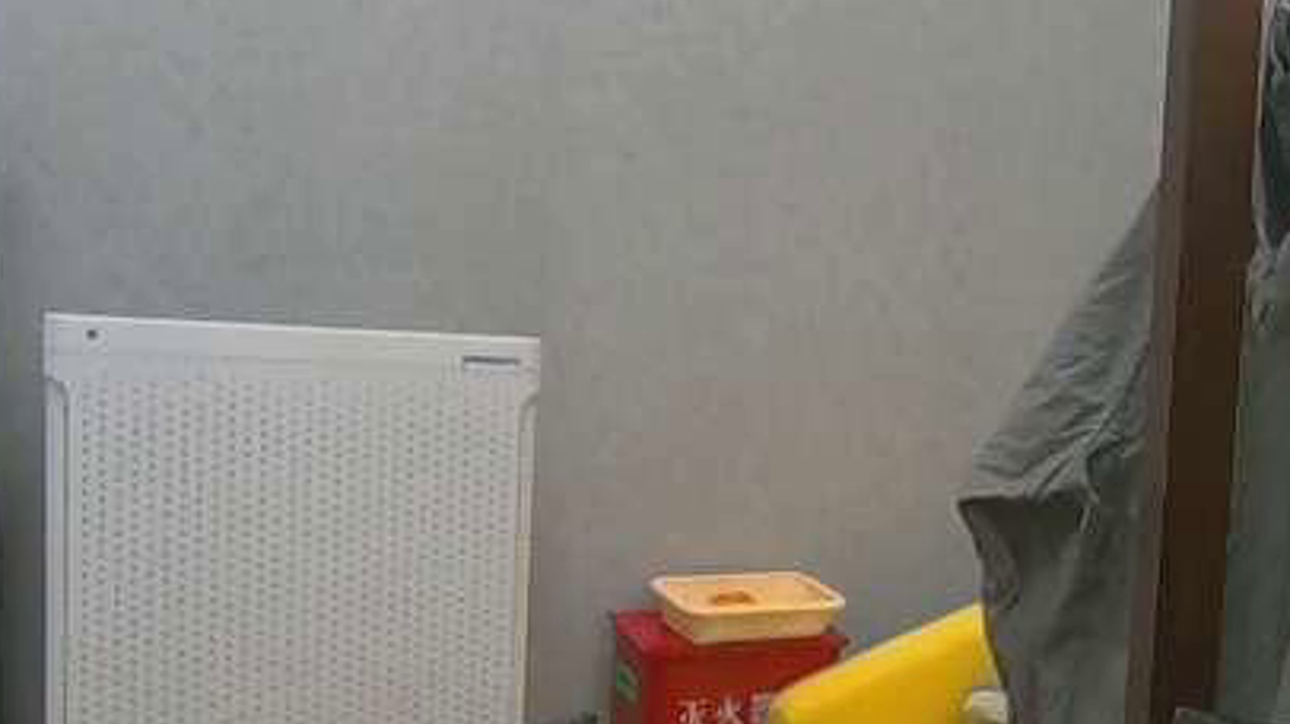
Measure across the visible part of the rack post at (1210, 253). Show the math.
Actual size ≈ 4.1 cm
Edges: (1156, 250), (1245, 256)
Size in pixels = √((1245 - 1156)² + (256 - 250)²) = 89 px
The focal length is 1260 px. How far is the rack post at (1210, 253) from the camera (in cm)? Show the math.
Depth = focal length · actual size / size in pixels = 1260 · 4.1 / 89 = 58.0 cm
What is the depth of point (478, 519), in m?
1.620
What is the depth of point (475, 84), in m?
1.943
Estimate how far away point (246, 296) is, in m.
1.849
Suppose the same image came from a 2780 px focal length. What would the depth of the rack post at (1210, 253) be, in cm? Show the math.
Depth = focal length · actual size / size in pixels = 2780 · 4.1 / 89 = 128.1 cm
